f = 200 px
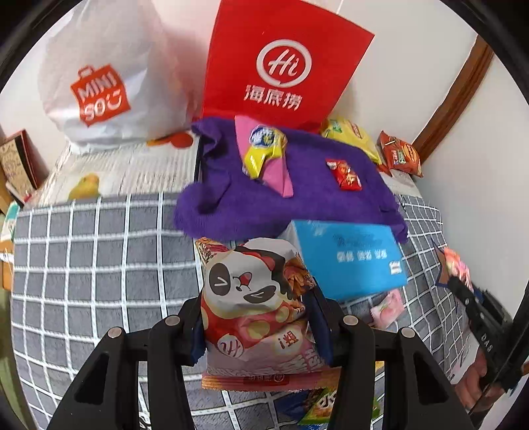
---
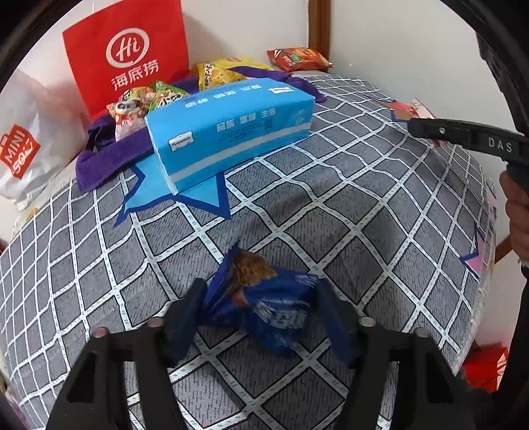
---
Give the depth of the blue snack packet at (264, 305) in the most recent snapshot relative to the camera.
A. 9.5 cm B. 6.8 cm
A. 9.5 cm
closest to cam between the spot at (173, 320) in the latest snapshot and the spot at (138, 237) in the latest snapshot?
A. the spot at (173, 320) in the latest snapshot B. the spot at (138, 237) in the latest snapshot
A. the spot at (173, 320) in the latest snapshot
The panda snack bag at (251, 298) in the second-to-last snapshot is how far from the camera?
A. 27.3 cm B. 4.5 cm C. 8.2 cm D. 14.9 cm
C. 8.2 cm
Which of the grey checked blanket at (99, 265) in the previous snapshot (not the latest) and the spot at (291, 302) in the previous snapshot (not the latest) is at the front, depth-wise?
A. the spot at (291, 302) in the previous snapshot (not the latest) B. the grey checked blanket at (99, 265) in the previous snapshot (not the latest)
A. the spot at (291, 302) in the previous snapshot (not the latest)
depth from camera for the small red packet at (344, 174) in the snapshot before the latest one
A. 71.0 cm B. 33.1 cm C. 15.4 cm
B. 33.1 cm
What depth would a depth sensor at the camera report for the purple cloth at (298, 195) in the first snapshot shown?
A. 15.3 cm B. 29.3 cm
B. 29.3 cm
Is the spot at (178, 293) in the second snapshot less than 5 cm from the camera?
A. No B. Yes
A. No
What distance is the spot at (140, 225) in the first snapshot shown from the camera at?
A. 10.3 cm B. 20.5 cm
B. 20.5 cm
